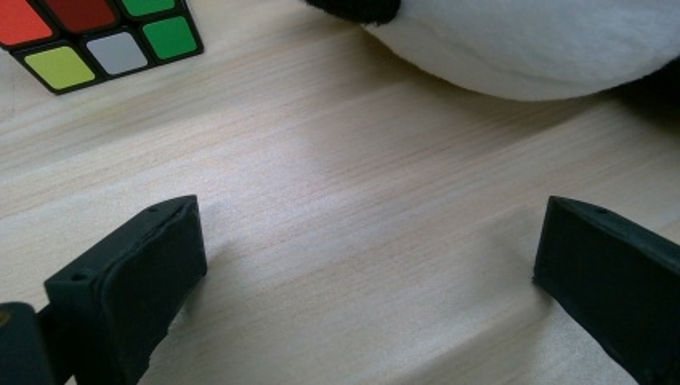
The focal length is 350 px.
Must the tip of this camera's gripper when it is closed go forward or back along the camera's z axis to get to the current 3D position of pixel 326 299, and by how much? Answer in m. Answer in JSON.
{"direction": "back", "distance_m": 0.020}

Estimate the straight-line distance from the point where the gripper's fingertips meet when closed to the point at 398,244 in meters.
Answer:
0.017

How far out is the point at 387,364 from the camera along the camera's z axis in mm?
87

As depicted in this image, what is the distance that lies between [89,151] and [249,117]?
54 millimetres

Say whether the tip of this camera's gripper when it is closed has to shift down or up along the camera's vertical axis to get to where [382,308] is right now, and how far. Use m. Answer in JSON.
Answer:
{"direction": "down", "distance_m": 0.023}

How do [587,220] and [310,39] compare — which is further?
[310,39]

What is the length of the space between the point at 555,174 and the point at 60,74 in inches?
6.63

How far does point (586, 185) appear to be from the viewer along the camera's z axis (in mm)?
109

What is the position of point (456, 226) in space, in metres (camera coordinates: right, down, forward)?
(0.034, 0.010, 0.103)

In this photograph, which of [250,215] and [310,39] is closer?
[250,215]

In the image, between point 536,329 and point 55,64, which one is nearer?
point 536,329

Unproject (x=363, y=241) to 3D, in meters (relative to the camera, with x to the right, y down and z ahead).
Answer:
(0.007, 0.014, 0.101)

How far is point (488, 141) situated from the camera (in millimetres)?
116

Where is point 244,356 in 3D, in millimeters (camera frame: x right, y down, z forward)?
(-24, 41, 87)

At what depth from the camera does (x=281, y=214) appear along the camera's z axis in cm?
10.5

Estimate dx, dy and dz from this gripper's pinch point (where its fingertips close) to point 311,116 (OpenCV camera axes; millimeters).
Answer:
(-19, -34, 7)

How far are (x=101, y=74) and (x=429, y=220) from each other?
0.125 metres

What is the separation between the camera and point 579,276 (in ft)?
0.239

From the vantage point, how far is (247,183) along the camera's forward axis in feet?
0.358

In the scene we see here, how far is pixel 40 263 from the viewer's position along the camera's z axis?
0.098 m

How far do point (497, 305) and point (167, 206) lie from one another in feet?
0.286

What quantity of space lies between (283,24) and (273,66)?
0.024 m

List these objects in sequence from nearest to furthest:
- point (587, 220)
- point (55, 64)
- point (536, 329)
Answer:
1. point (587, 220)
2. point (536, 329)
3. point (55, 64)

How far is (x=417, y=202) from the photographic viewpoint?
10.6cm

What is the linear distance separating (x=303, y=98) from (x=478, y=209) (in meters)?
0.070

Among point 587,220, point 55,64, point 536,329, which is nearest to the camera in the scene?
point 587,220

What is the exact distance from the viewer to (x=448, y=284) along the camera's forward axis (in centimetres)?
9.5
